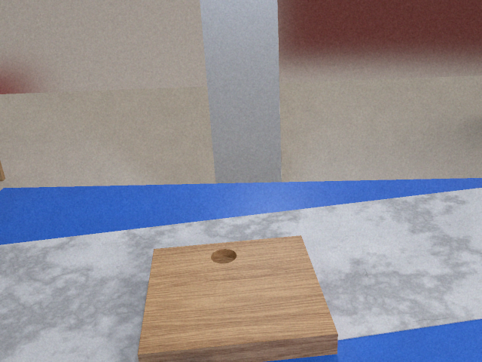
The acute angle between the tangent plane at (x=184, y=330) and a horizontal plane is 0°.
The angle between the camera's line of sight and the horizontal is 25°.
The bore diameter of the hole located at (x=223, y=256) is 2.7 cm.
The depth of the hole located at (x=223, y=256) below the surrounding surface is 1.0 cm.
